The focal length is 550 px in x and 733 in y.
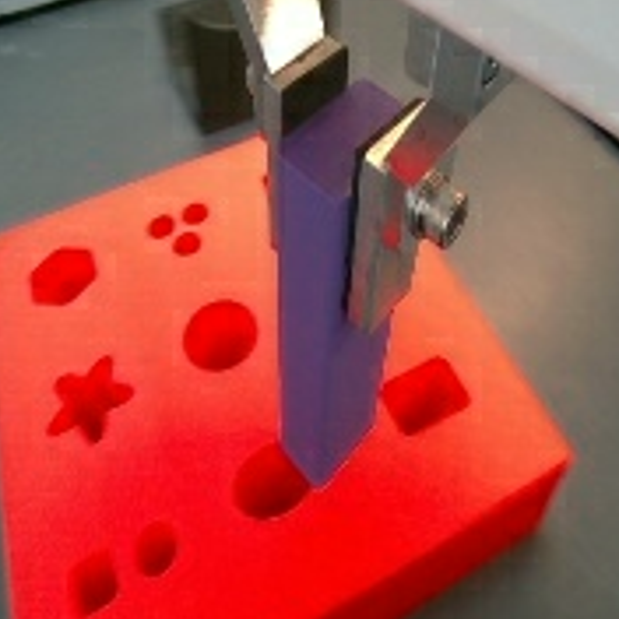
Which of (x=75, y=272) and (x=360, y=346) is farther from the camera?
(x=75, y=272)

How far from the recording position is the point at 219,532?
8.60 inches

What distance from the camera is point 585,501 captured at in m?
0.279

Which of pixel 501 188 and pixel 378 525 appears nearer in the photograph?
pixel 378 525

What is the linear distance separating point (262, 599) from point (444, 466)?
0.290ft

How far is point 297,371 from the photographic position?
16.4 centimetres

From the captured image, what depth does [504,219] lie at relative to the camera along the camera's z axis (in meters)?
0.397

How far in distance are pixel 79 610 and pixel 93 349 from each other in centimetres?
9.8

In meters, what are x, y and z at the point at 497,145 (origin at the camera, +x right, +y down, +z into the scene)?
(0.148, -0.096, 0.443)

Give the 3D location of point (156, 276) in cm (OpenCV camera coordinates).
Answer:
(-8.2, -1.3, 29.7)

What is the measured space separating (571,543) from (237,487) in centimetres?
16.7

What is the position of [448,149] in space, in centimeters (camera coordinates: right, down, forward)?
(2.6, -2.3, 10.6)

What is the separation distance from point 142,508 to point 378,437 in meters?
0.103

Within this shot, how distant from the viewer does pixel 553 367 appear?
0.326 metres

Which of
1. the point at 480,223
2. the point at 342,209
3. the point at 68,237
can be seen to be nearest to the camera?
the point at 342,209

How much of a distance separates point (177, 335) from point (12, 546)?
4.01 inches

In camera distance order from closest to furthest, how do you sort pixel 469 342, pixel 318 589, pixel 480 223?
1. pixel 318 589
2. pixel 469 342
3. pixel 480 223

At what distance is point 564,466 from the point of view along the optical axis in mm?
238

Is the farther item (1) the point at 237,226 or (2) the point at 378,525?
(1) the point at 237,226

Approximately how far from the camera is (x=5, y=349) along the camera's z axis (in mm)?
270

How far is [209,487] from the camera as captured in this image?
229mm

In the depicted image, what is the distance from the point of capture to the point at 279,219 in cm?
13.7

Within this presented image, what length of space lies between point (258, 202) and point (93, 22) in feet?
1.122
